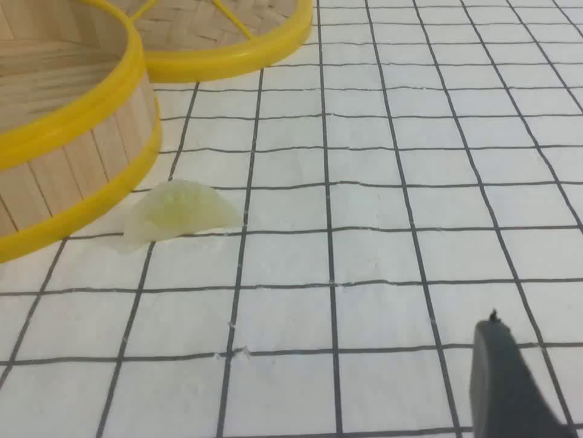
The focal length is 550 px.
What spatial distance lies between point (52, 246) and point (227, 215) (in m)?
0.09

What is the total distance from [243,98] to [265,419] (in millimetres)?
257

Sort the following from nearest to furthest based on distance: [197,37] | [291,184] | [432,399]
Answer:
[432,399], [291,184], [197,37]

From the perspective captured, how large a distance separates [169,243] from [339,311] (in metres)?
0.10

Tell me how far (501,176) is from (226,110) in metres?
0.20

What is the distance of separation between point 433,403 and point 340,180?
6.05 inches

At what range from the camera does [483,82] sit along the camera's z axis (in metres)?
0.42

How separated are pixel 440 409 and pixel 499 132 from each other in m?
0.21

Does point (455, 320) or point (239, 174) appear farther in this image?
point (239, 174)

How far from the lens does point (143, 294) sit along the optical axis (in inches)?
11.06

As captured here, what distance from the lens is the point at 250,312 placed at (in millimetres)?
267

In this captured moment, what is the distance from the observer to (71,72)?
0.39 m

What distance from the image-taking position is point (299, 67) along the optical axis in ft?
1.47

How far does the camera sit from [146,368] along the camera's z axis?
24.8cm

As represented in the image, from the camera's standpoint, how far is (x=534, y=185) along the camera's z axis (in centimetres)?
32.4

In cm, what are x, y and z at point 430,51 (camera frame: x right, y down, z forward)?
(11.6, -14.0, 45.7)

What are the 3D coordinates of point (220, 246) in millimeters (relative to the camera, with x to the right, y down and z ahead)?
(-38, 15, 302)

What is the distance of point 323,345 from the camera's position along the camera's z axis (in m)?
0.25

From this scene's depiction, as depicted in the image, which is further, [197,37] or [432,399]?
[197,37]

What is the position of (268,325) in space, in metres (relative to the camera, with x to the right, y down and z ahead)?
(-0.011, 0.050, 0.261)

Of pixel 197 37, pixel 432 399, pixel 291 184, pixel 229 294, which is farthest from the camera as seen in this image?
pixel 197 37

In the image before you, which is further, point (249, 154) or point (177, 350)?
point (249, 154)

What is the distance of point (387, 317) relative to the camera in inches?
10.18
